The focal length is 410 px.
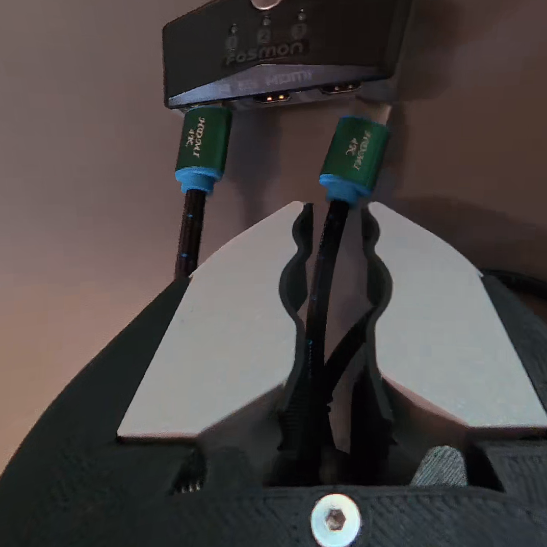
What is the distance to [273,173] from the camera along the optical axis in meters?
0.167

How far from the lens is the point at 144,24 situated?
0.628 ft

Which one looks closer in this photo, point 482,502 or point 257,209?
point 482,502

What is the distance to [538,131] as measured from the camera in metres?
0.135

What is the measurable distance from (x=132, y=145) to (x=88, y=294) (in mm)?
67

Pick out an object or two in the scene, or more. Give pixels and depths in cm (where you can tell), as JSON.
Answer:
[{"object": "black braided cable", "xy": [327, 268]}, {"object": "end port", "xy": [339, 88], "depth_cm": 13.7}]

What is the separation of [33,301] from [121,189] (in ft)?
0.199

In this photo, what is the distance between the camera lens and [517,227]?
13.6cm

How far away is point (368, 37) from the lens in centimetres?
12.4

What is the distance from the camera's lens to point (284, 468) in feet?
0.507

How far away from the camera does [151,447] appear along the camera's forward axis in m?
0.068

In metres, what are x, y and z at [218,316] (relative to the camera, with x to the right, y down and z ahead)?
(-0.010, 0.008, 0.088)

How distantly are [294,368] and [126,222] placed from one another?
0.442 feet

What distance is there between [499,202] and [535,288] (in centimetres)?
3.3

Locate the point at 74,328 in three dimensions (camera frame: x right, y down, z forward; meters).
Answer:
(-0.081, 0.021, 0.190)

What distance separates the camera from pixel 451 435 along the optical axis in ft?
0.204
